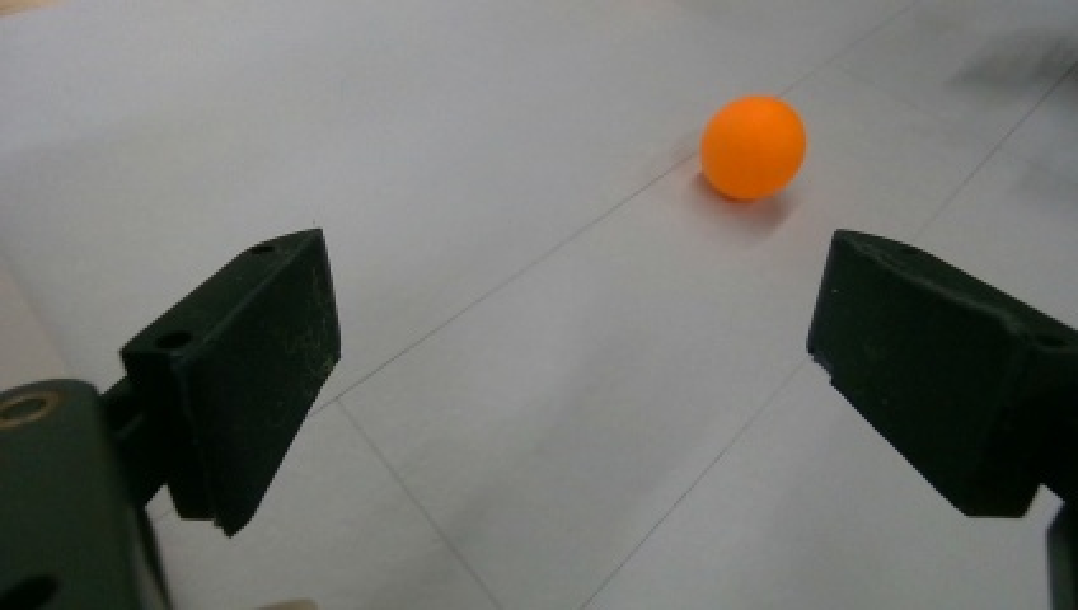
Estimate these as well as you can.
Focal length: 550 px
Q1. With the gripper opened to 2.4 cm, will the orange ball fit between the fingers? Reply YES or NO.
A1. NO.

